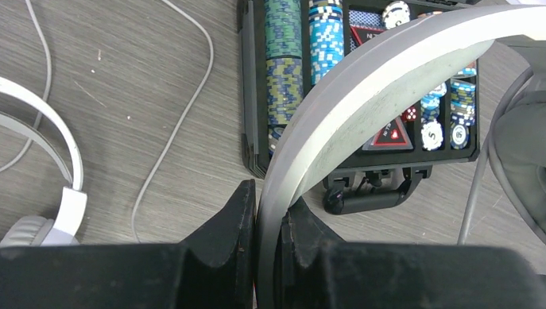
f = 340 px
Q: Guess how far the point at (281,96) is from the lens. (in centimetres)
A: 34.5 cm
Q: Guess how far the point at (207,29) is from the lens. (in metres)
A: 0.379 m
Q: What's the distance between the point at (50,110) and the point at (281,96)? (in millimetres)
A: 206 mm
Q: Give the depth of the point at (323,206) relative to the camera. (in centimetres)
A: 43.6 cm
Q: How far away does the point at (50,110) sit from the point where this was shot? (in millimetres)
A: 285 mm
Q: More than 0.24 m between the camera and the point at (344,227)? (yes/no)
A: yes
